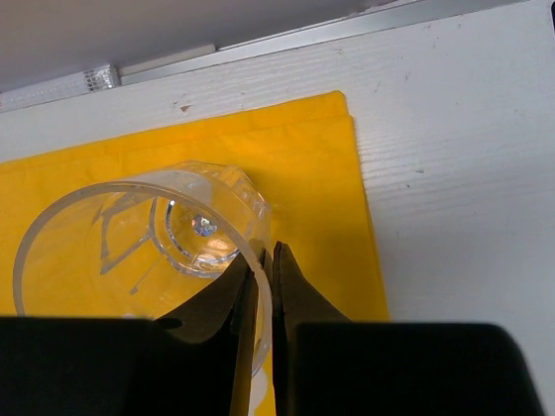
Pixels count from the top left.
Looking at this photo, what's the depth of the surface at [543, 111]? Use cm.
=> Roughly 20.0 centimetres.
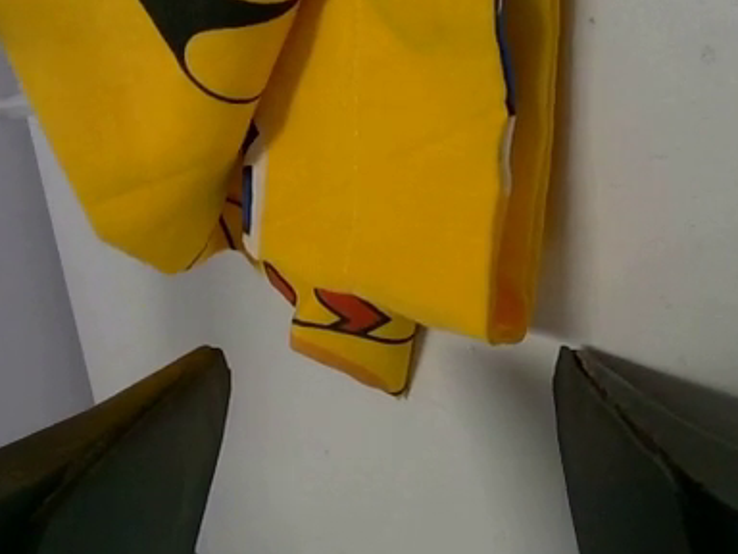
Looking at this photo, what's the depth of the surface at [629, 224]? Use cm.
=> Roughly 12.3 centimetres.
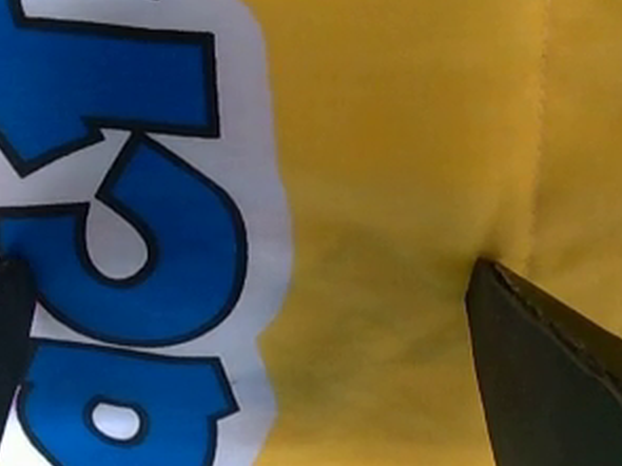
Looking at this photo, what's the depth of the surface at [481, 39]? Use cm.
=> Roughly 12.1 centimetres.
